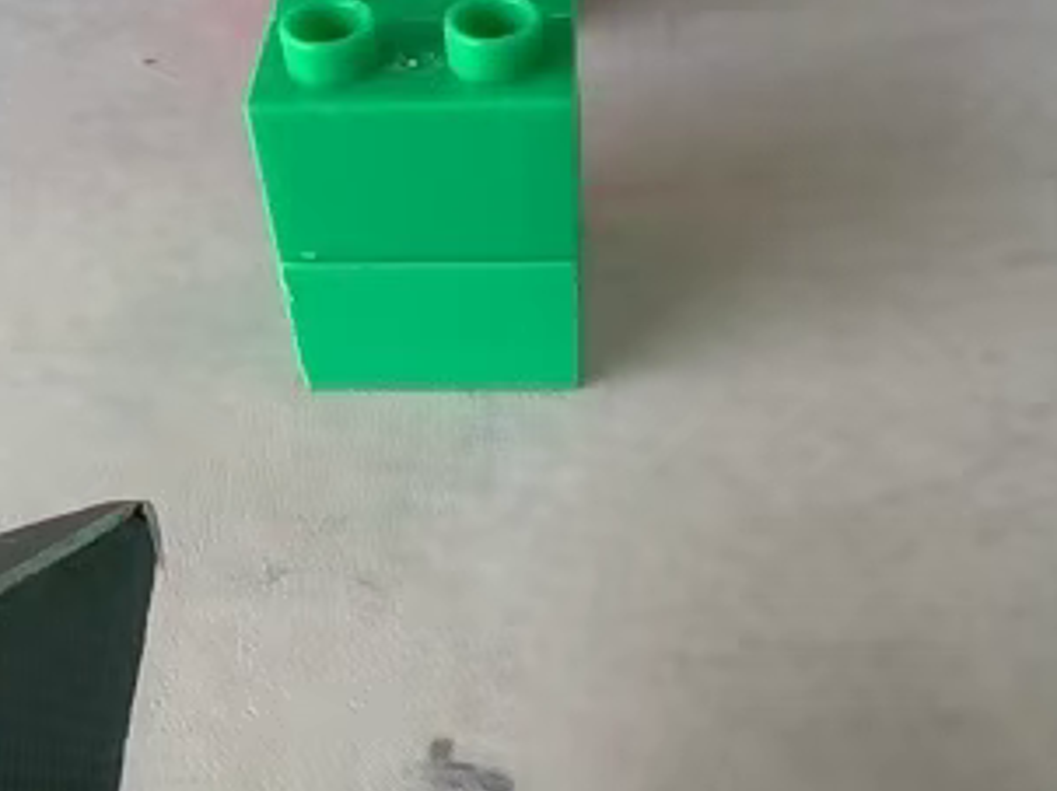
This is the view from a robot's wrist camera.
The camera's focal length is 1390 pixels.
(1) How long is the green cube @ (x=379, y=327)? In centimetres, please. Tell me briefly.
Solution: I'd say 3.0cm.
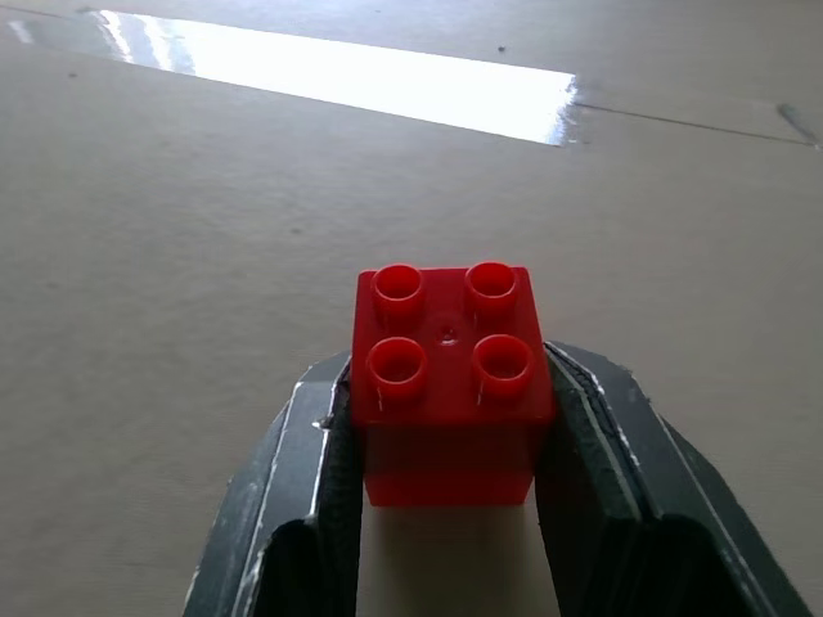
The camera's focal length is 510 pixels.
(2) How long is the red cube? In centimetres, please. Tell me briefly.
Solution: I'd say 4.3cm.
